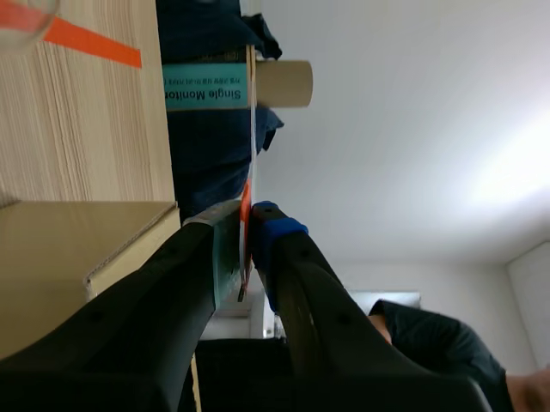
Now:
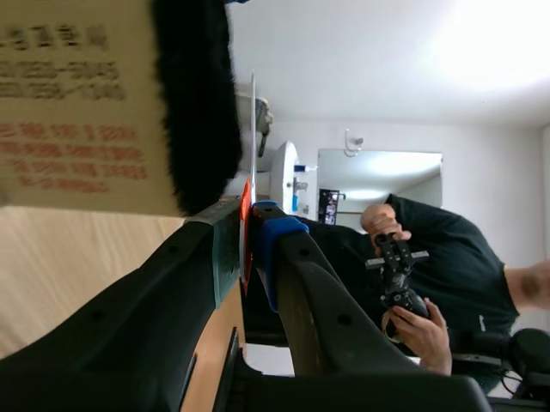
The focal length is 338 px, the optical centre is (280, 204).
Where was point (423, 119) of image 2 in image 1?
[396, 259]
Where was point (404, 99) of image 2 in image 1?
[376, 243]
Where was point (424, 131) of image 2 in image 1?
[400, 270]
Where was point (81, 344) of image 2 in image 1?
on the gripper
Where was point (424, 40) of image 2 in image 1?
[385, 198]
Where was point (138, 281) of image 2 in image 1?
on the gripper
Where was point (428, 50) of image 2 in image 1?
[390, 205]
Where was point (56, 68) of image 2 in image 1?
out of view
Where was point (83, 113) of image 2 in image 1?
out of view
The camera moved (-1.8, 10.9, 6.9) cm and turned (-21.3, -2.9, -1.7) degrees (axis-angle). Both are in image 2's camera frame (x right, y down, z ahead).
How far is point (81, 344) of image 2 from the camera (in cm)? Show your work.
Match in image 1: it moves with the camera, so can't triangulate
Estimated depth ≈ 5.7 cm
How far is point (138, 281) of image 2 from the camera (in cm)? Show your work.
Match in image 1: it moves with the camera, so can't triangulate
Estimated depth ≈ 7.4 cm
